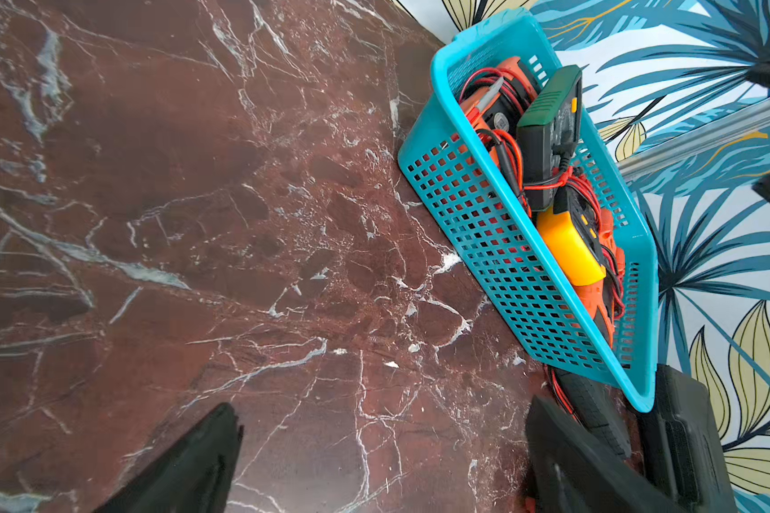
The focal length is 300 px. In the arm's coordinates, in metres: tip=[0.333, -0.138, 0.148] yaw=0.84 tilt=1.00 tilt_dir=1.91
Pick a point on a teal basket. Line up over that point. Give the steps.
Teal basket: pixel (449, 168)
Spot straight below the gripper: (260, 387)
Offset right in the image ≈ 0.116 m
Offset up in the image ≈ 0.162 m
Image right, in the arm's axes = (cos(yaw), sin(yaw)) = (cos(0.84), sin(0.84)) = (0.667, 0.745)
Image up, in the arm's axes = (-sin(yaw), cos(yaw)) = (-0.745, 0.667)
Move = offset right * image right + offset up * image up = 0.116 * (0.667, 0.745) + 0.162 * (-0.745, 0.667) = (-0.043, 0.194) m
Goal = tip + move = (0.333, -0.138) + (-0.043, 0.194) = (0.290, 0.056) m
Length of the move = sqrt((-0.043)^2 + 0.194^2) = 0.199 m
Lined up before moving (within 0.02 m)? 0.199 >= 0.02, so no
